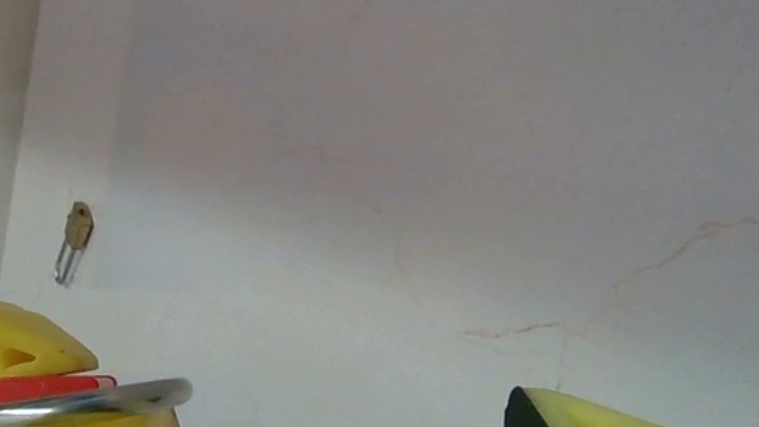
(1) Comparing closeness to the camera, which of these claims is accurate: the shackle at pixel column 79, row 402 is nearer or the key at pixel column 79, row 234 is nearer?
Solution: The shackle is nearer.
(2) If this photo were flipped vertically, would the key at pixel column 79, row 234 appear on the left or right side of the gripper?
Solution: Left.
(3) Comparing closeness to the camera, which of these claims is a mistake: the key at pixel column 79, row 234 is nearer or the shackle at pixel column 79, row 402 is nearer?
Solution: The key is nearer.
